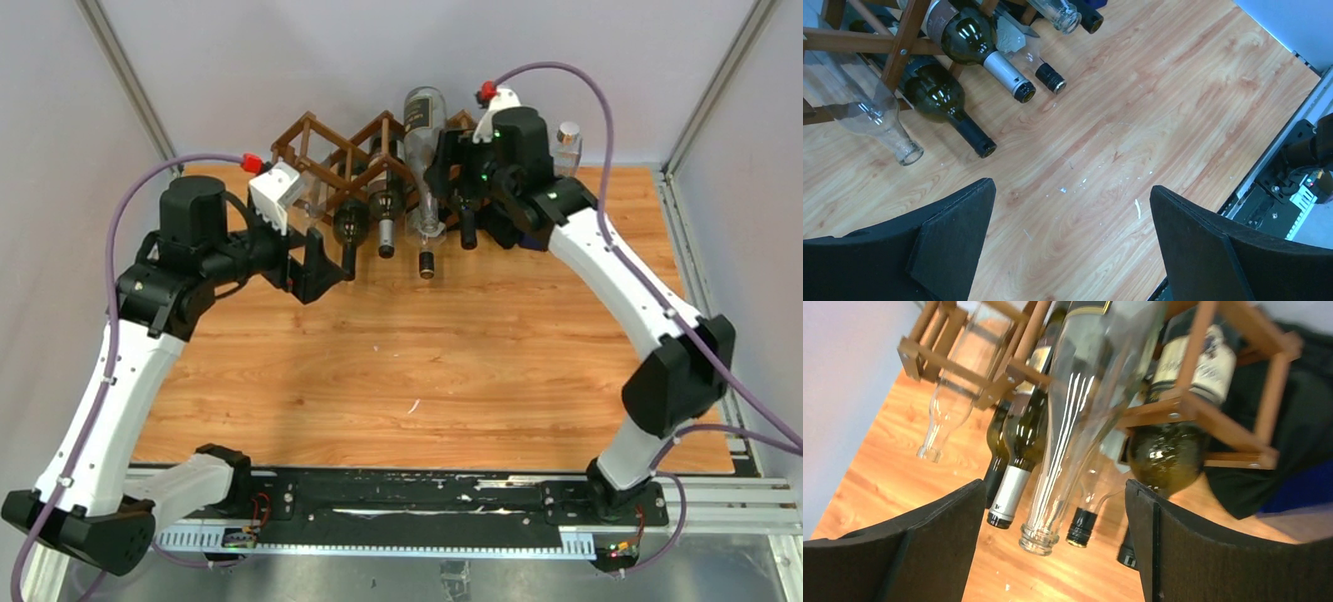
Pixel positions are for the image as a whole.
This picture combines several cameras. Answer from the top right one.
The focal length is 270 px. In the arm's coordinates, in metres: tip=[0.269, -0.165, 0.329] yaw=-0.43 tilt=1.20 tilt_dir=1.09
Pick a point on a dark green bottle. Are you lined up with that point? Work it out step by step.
Dark green bottle: at (940, 104)
Where the gripper would land if it went straight down: (1050, 224)
Offset right in the picture ≈ -0.164 m
Offset up in the picture ≈ 0.151 m
Picture right, in the arm's axes = (cos(yaw), sin(yaw)) = (cos(-0.43), sin(-0.43)) = (0.909, -0.417)
Picture up, in the arm's axes = (-sin(yaw), cos(yaw)) = (0.417, 0.909)
Move = offset right × picture right + offset up × picture up = -0.164 × (0.909, -0.417) + 0.151 × (0.417, 0.909) = (-0.086, 0.206) m
New position = tip + move = (0.269, -0.165) + (-0.086, 0.206) = (0.183, 0.041) m
Distance to move = √((-0.086)² + 0.206²) = 0.223 m
Lined up (within 0.02 m)? 0.223 ≥ 0.02, so no
